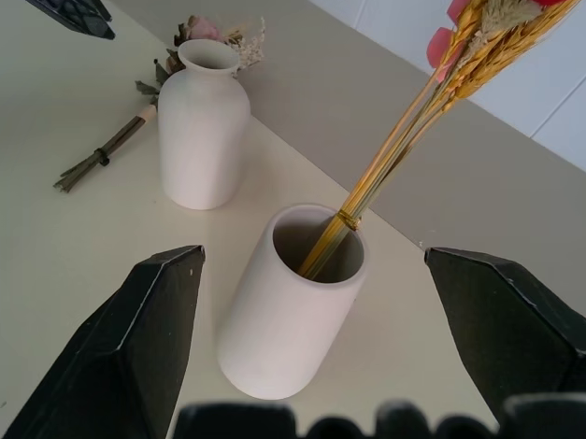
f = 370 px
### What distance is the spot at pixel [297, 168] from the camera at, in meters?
0.445 meters

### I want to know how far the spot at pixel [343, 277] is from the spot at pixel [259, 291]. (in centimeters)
4.8 centimeters

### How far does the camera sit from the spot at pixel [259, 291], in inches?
7.8 inches

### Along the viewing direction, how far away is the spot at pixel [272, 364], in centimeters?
22.3 centimeters

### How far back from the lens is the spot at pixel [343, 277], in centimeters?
20.8 centimeters

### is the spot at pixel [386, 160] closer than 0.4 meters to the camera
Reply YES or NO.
YES

